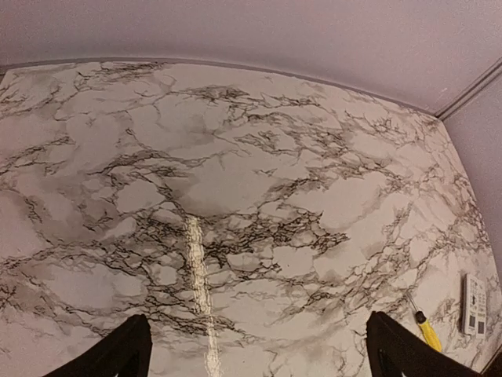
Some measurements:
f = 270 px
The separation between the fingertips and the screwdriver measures 0.414 meters.
